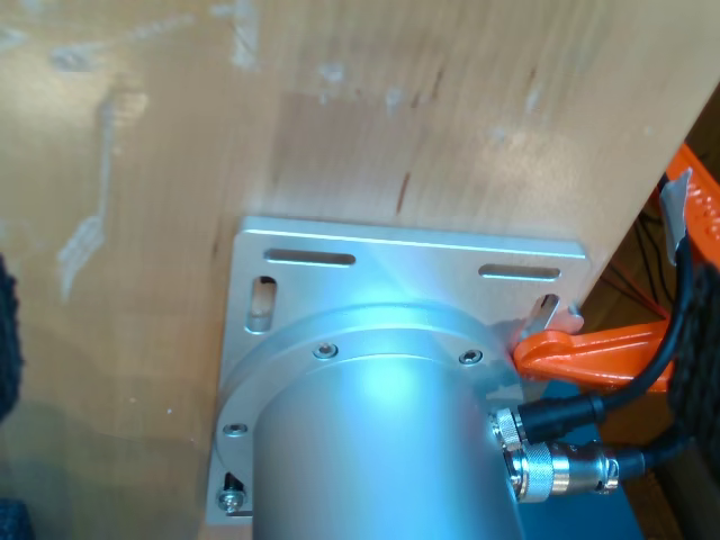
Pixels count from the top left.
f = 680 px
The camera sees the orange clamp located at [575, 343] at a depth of 259 mm.
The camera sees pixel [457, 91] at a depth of 198 mm.
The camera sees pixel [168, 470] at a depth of 299 mm.
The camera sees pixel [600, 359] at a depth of 256 mm.
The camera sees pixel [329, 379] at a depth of 239 mm.
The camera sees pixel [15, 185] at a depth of 201 mm.
